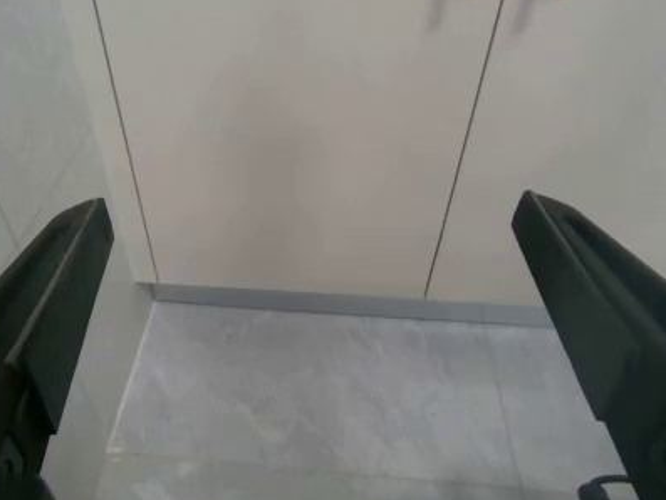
### What distance is the point at (x=311, y=125) from the camera at? Use a full sentence.
In camera coordinates, the point at (x=311, y=125) has a depth of 63.4 cm.

### How far away does the point at (x=421, y=329) sit from the point where this was shot? Use a full sentence.
The point at (x=421, y=329) is at a depth of 92.4 cm.

### How far is the point at (x=420, y=36) from me, looking through this camera? Use a full sentence.
The estimated depth of the point at (x=420, y=36) from the camera is 56.7 cm.

### Compared with the point at (x=208, y=443), is the point at (x=150, y=136) closer to the camera?
yep

### Between the point at (x=646, y=83) and the point at (x=150, y=136), what's the distance? Use a full sentence.
Between the point at (x=646, y=83) and the point at (x=150, y=136), the distance is 55.3 cm.

